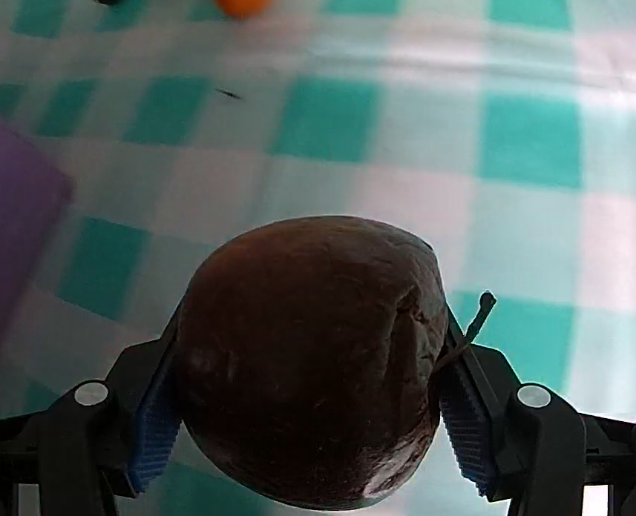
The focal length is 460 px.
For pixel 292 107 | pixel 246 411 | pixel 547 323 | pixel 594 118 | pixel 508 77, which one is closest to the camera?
pixel 246 411

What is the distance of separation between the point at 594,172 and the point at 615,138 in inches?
1.07

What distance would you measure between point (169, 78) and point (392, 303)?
0.277 m

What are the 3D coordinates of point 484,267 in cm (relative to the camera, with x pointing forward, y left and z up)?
(20.0, -7.6, -0.6)

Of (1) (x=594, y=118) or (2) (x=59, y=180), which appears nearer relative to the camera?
(1) (x=594, y=118)

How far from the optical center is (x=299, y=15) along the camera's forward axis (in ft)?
0.930

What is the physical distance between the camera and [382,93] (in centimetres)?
24.5

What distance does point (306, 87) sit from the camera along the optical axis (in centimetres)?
25.9

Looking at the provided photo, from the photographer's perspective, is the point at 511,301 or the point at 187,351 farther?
the point at 511,301

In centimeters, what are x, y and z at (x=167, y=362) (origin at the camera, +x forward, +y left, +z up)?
(8.8, 3.0, -2.2)

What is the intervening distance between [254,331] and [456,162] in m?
0.173

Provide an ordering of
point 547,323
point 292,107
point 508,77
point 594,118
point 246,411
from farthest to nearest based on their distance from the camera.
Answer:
point 292,107
point 508,77
point 594,118
point 547,323
point 246,411

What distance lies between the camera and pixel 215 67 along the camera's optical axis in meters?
0.286

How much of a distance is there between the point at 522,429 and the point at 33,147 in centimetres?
28.9

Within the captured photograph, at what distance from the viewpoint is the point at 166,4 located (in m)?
0.331

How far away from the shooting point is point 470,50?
239mm

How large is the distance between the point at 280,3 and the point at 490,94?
0.556 ft

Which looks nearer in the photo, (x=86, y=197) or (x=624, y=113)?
(x=624, y=113)

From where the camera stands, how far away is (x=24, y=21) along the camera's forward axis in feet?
1.155

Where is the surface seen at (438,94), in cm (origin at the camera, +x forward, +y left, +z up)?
(23.5, -6.8, 8.9)

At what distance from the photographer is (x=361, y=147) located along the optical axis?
237 mm

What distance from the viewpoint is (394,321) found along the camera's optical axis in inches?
3.22
